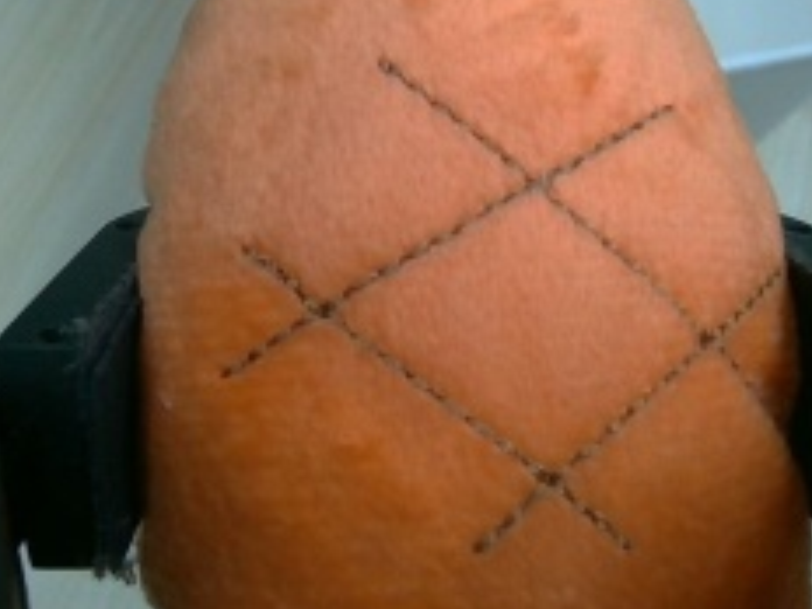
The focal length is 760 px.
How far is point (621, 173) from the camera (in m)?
0.07
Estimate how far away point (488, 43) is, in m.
0.07
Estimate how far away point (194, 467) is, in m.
0.07
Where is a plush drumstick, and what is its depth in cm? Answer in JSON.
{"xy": [470, 358], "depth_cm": 6.4}
